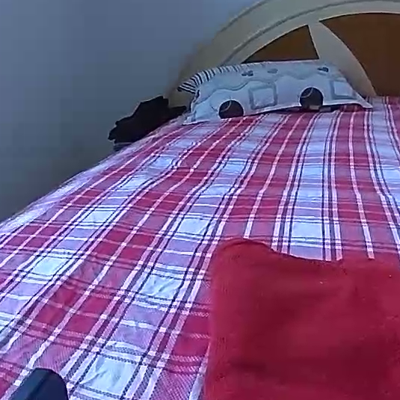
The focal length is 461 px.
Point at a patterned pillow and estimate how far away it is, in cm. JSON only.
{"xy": [274, 89], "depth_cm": 145.8}
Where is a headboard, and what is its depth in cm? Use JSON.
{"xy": [378, 16], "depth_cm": 166.0}
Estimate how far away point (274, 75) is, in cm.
148.0
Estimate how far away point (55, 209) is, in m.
0.772
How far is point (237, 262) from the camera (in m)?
0.474
